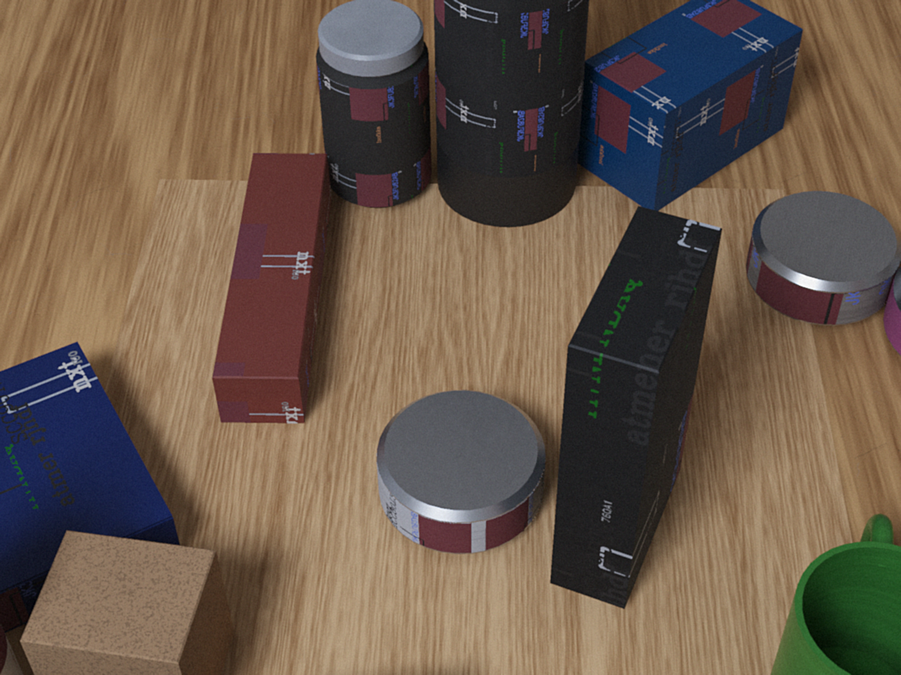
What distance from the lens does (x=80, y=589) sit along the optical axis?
2.041 ft

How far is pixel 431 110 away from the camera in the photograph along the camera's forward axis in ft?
3.166

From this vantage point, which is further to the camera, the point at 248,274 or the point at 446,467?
the point at 248,274

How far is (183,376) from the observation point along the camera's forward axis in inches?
31.49

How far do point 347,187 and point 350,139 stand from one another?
0.131 ft

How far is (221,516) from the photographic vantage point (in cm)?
73.4

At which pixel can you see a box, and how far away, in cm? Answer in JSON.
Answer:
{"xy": [685, 97], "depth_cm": 84.0}

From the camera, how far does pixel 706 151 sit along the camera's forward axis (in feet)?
2.920

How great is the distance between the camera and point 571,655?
0.677m

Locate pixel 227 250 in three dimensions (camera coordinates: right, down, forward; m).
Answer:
(-0.135, -0.053, 0.870)

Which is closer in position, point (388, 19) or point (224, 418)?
point (224, 418)

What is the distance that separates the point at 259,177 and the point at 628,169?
0.226 metres

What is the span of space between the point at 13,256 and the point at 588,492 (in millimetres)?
418

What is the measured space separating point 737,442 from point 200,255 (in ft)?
1.108

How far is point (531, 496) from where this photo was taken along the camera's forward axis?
2.318ft

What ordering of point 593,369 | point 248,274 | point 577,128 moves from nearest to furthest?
1. point 593,369
2. point 248,274
3. point 577,128

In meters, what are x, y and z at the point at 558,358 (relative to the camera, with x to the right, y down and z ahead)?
(0.061, 0.012, 0.807)

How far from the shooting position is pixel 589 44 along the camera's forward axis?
1.015 metres
